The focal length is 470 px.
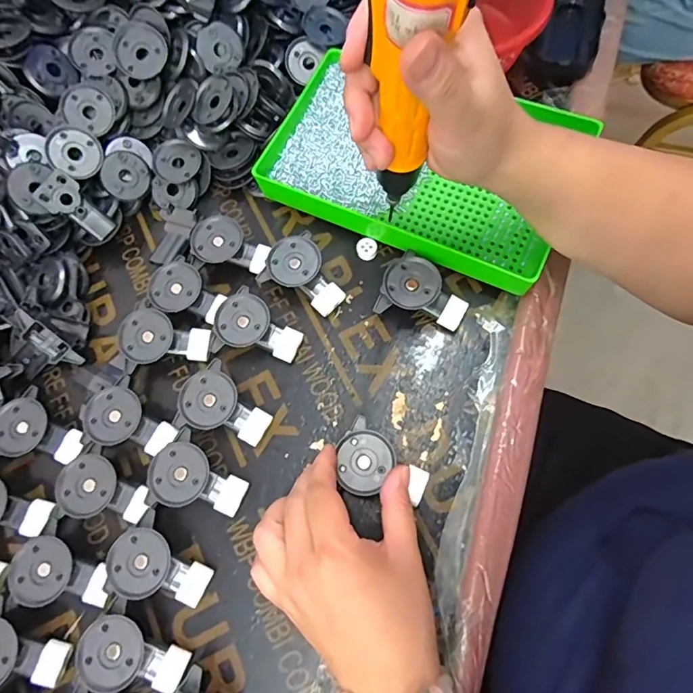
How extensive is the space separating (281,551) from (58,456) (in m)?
0.202

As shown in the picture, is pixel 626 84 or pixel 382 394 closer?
pixel 382 394

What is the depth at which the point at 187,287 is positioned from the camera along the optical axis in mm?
382

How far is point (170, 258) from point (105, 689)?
31.0 cm

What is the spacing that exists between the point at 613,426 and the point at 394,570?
0.345 metres

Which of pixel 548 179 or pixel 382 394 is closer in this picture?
pixel 548 179

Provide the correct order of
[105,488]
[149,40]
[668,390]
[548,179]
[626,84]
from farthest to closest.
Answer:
[626,84]
[668,390]
[149,40]
[105,488]
[548,179]

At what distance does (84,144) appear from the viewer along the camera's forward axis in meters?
0.403

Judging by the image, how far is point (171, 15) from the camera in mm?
408

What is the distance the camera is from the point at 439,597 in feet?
1.037

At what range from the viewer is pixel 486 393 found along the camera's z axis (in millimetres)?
355

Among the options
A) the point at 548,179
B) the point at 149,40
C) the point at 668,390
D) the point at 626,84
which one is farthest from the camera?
the point at 626,84

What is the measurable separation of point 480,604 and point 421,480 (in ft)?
0.280

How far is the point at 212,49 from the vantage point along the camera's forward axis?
0.411m

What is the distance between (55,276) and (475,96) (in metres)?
0.357

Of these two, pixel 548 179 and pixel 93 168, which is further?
pixel 93 168

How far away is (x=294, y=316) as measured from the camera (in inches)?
15.46

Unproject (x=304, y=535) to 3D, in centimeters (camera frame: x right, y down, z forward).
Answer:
(-2.5, 11.3, 28.2)

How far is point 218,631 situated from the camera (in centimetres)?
32.2

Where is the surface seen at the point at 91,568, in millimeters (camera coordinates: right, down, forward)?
(-181, 157, 333)

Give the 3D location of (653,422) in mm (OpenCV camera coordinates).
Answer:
(694, 172, 1065)

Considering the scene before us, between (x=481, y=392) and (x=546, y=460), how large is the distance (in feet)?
0.506

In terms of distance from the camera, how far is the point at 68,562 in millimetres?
328
